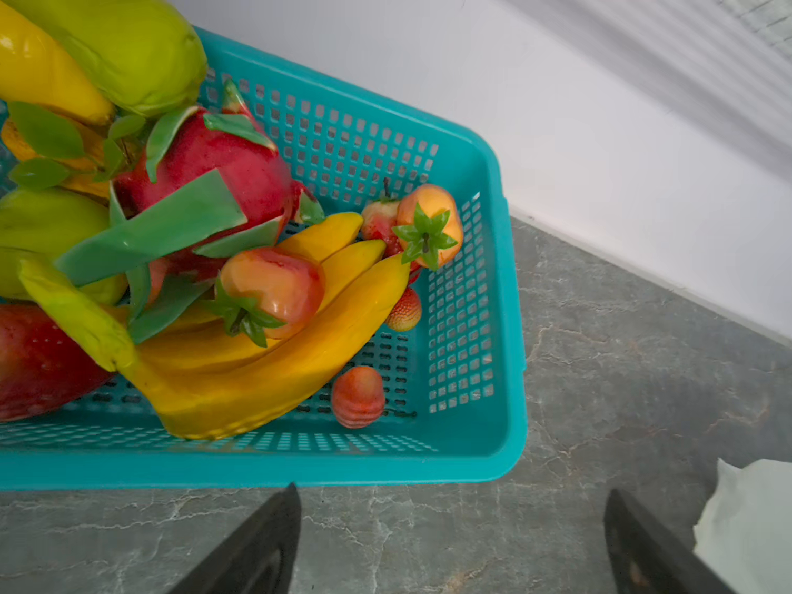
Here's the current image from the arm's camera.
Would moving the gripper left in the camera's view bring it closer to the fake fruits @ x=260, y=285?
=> yes
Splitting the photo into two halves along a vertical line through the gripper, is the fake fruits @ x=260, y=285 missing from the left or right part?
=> right
